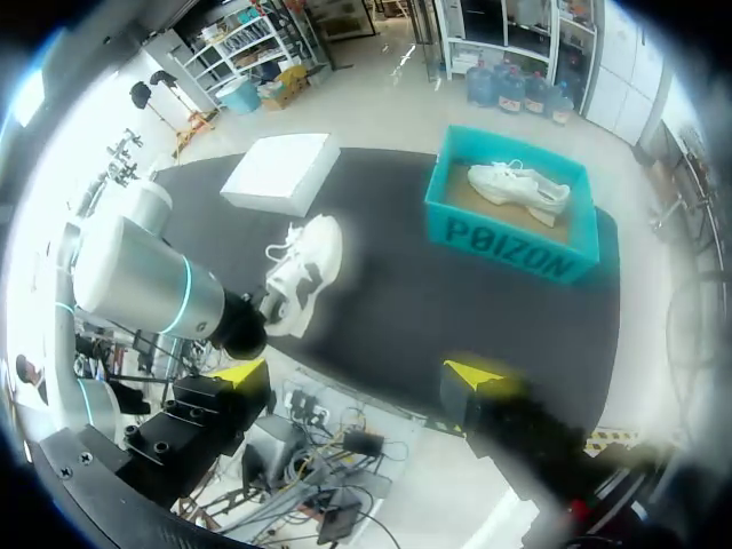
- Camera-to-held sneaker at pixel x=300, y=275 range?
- It's roughly 18.3 inches from the lens.
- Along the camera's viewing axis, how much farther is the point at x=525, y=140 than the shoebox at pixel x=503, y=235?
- 39.0 inches farther.
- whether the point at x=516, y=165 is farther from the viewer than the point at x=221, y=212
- nope
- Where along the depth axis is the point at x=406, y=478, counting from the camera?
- 35.8 inches.
